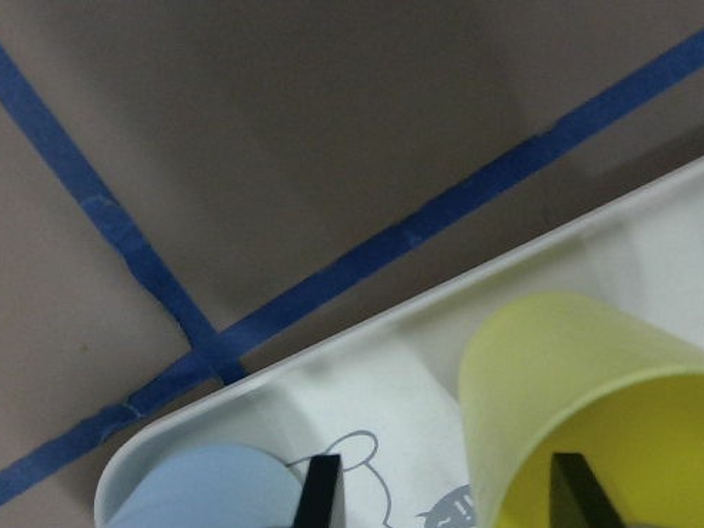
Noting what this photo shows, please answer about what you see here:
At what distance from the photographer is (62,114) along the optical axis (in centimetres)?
19.0

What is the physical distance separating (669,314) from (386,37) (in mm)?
124

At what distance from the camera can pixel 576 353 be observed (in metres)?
0.147

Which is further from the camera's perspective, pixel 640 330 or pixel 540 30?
pixel 540 30

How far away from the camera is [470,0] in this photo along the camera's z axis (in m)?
0.185

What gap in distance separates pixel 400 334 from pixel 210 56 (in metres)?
0.099

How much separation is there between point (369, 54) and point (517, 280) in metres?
0.081

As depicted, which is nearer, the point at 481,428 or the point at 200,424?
the point at 481,428

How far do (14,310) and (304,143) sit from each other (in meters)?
0.100

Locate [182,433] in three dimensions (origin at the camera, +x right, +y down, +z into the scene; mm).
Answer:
(-53, 53, 211)

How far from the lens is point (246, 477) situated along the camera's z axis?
0.629 ft

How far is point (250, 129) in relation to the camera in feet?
0.632

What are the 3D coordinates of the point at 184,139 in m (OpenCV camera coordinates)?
(-0.048, -0.036, 0.193)

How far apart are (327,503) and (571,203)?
0.391 feet

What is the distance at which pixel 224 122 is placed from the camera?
7.55 inches

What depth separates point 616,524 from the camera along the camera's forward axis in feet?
0.395

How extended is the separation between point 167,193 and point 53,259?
3.9 cm

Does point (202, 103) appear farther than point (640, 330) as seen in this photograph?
Yes

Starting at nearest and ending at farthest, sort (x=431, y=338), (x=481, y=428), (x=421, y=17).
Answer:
1. (x=481, y=428)
2. (x=421, y=17)
3. (x=431, y=338)

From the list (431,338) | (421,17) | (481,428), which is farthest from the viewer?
(431,338)

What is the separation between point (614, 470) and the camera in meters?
0.188

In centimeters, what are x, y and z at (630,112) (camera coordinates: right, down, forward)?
(8.4, -4.6, 19.4)

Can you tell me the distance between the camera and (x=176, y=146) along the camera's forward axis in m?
0.193
